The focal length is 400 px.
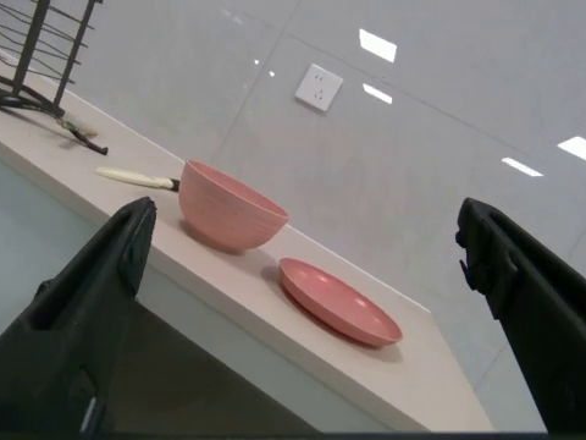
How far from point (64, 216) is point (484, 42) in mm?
853

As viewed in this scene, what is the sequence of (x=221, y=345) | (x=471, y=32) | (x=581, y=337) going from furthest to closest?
(x=471, y=32) → (x=221, y=345) → (x=581, y=337)

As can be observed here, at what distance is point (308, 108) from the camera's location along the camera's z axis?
36.81 inches

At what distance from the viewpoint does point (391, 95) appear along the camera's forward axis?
88.5 cm

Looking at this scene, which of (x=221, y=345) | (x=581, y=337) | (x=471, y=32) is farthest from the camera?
(x=471, y=32)

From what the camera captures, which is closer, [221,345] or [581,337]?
[581,337]

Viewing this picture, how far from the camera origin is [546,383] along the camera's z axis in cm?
8.3

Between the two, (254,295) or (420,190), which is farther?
(420,190)

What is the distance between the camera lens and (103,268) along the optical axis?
0.086m

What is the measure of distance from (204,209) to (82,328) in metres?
0.372

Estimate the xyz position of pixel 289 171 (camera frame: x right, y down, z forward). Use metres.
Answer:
(-0.009, -0.117, 0.957)

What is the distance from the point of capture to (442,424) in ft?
1.119

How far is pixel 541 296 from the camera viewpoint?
0.278 feet

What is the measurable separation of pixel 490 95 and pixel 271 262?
625 mm

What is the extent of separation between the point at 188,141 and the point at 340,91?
0.408 m

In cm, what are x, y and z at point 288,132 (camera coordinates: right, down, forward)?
(-1.2, -21.0, 95.1)

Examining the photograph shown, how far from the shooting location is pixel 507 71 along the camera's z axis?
82.4 centimetres

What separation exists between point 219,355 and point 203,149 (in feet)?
2.411

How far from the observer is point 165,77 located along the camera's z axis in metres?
1.029

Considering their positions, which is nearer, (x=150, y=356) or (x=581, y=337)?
(x=581, y=337)

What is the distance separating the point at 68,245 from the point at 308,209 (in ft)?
2.006

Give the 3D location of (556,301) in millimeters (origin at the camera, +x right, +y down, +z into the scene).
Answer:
(53, 16, 80)

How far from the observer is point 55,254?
41.2 centimetres
